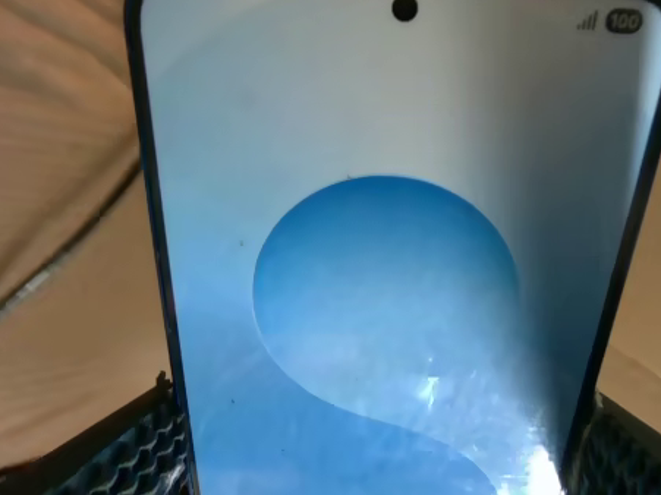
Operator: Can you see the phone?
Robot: Yep
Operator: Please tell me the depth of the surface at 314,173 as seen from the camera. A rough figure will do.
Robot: That's 3 inches.
